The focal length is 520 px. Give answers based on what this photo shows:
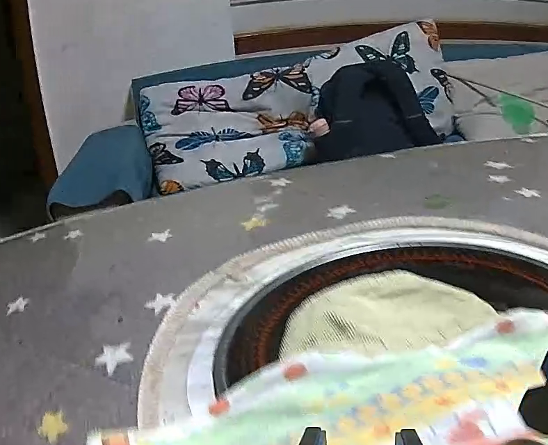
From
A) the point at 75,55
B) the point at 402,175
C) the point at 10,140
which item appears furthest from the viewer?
the point at 10,140

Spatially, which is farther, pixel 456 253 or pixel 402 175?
pixel 402 175

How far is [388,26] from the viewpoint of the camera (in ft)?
7.658

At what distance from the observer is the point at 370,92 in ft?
5.149

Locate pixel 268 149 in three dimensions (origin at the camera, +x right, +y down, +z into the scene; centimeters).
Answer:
(-2.3, -24.5, 172.5)

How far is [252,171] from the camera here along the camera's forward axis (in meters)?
1.668

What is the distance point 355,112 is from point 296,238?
47.14 inches

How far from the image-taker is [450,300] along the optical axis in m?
0.272

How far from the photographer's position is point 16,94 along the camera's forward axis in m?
3.298

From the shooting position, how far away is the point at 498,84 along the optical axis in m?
1.928

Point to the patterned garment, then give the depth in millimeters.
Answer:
(392, 389), 207 millimeters

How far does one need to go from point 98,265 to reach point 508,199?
0.364 m

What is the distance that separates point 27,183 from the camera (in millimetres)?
3442

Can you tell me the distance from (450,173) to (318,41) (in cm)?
180.9

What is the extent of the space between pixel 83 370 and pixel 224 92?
1617 millimetres

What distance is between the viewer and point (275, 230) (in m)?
0.430

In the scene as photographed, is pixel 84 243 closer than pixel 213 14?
Yes

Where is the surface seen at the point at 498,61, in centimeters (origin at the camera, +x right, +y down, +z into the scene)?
(89.1, -70.2, 194.5)
